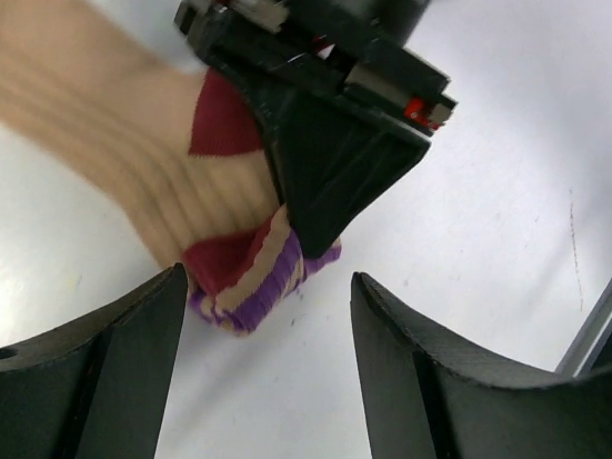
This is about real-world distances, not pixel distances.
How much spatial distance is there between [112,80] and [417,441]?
0.679 ft

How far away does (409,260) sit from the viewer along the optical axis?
0.925 feet

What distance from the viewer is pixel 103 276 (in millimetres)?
198

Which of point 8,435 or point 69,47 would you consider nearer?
point 8,435

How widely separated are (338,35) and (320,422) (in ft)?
0.644

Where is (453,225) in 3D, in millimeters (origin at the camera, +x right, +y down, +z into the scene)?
(101, -3, 304)

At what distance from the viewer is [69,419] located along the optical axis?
0.070m

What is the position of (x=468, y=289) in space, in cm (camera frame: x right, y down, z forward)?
(11.0, 4.1, 30.2)

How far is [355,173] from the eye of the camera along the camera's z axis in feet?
0.605

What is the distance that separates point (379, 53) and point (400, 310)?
84 mm

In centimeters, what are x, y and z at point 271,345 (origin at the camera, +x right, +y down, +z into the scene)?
(-1.9, 6.2, 23.2)

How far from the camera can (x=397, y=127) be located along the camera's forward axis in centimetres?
16.6

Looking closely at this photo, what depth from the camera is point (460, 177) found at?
0.313m

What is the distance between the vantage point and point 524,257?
0.333 m

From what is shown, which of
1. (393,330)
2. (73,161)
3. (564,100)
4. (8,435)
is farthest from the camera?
(564,100)

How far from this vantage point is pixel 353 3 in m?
0.139

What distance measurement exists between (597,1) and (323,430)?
0.467 meters

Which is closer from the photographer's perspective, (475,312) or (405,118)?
(405,118)

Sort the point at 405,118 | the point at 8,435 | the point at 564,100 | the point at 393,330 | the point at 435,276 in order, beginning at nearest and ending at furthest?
the point at 8,435, the point at 393,330, the point at 405,118, the point at 435,276, the point at 564,100

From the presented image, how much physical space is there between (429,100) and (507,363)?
11.1 cm

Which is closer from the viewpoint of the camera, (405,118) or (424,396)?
(424,396)

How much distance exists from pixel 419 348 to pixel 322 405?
0.568 feet

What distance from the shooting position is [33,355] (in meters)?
0.072
